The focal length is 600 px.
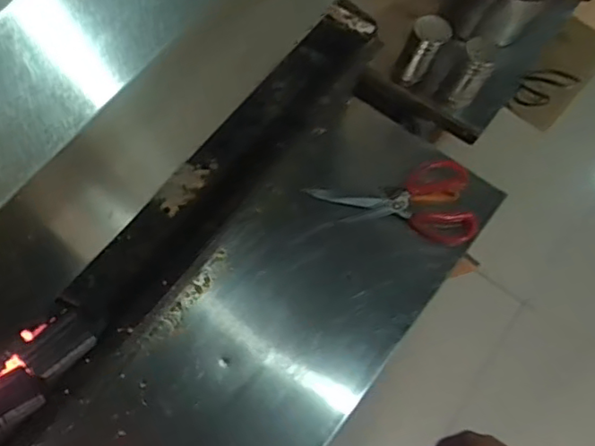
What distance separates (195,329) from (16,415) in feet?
0.888

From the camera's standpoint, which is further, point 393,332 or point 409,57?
point 409,57

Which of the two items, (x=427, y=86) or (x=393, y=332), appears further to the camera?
(x=427, y=86)

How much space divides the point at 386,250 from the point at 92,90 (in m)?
0.704

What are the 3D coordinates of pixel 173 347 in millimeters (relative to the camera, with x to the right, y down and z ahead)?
(-154, 156, 729)

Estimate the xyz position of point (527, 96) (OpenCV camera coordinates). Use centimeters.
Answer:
(38.3, -21.3, 116.0)

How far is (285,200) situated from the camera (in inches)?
32.53

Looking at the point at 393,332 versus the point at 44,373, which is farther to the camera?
the point at 393,332

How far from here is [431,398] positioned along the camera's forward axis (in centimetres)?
143.9

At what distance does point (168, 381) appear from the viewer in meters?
0.714

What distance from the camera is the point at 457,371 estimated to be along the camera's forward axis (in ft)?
4.672

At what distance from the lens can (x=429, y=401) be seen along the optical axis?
1442 mm

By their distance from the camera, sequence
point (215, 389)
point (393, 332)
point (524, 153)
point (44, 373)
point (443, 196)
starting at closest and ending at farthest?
1. point (44, 373)
2. point (215, 389)
3. point (393, 332)
4. point (443, 196)
5. point (524, 153)

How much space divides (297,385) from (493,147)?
2.681 feet

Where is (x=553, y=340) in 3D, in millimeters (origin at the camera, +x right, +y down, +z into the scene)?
(645, 311, 1699)

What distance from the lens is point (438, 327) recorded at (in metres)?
1.437

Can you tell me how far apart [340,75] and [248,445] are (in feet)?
1.513

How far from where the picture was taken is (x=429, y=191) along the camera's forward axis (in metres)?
0.879

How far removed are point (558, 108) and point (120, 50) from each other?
114.1 centimetres

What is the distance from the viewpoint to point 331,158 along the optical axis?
973mm

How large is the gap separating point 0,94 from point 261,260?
2.266ft

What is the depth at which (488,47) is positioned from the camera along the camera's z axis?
872 millimetres

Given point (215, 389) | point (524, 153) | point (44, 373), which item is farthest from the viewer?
point (524, 153)
